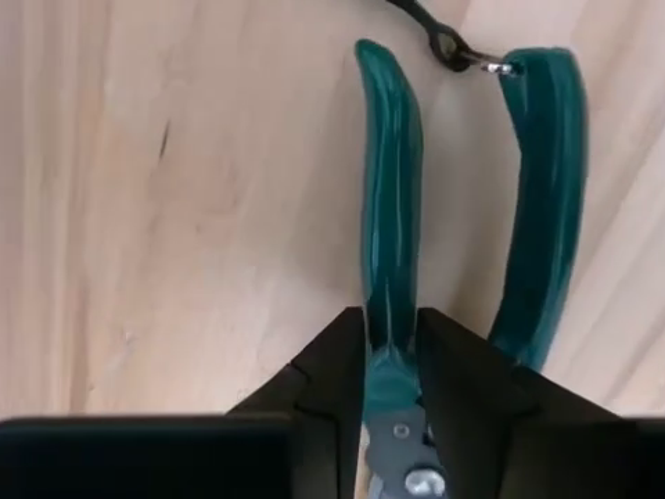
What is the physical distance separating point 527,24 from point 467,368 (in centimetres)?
7.1

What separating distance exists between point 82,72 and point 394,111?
0.062 metres

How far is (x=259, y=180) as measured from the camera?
0.101m

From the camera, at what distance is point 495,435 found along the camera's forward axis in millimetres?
59

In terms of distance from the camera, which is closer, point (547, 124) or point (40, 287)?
point (547, 124)

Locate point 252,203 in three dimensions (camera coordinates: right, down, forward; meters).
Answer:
(-0.018, -0.010, 0.103)

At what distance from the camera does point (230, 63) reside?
0.091 metres

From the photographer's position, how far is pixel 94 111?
0.304 feet

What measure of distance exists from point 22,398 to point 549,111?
0.145 m

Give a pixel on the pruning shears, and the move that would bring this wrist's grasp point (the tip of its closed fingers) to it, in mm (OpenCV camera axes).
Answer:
(535, 194), offset (28, -32, -16)

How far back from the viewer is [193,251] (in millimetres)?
106

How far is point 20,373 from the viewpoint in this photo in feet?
0.384

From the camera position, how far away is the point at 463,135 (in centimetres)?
9.9

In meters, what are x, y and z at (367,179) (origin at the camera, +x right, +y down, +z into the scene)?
(0.008, -0.015, 0.097)

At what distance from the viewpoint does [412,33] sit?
0.295 ft

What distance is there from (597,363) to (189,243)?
0.121 m
